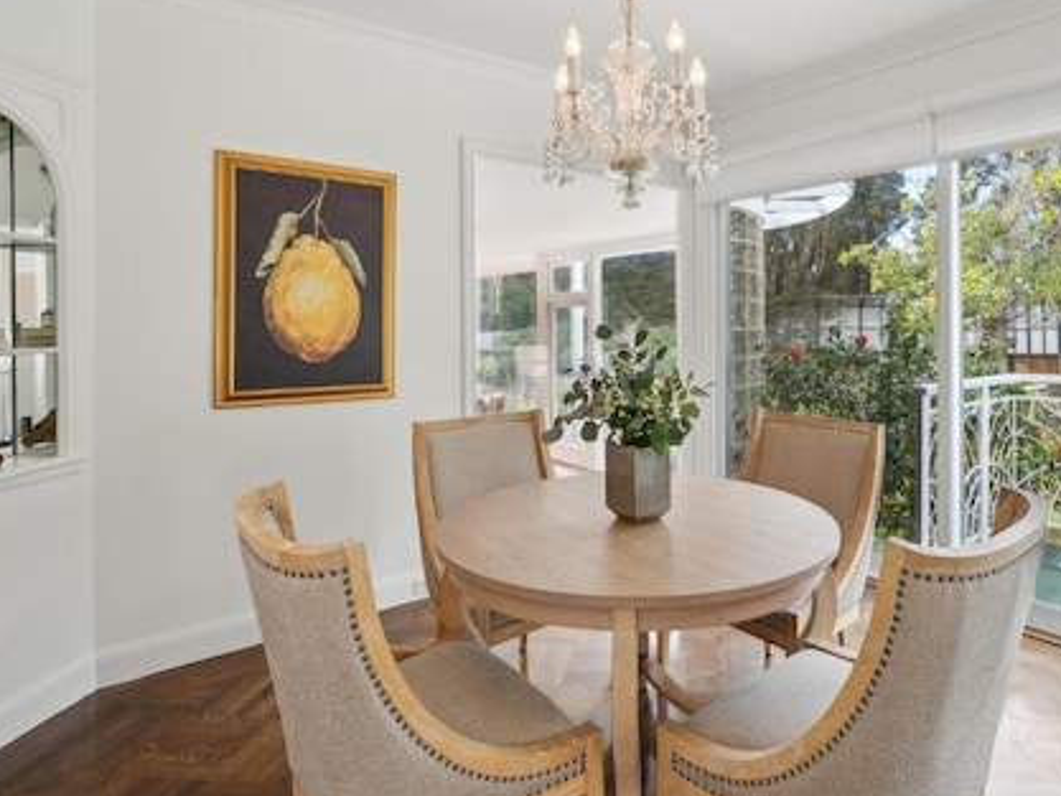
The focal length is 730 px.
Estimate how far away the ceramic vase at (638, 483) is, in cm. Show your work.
Endpoints: (638, 446), (638, 523)
Real size: about 20.8 cm
Size in the image = 523 - 446 = 77 px
Distance = focal length * real size / size in the image = 730 * 20.8 / 77 = 197.2 cm
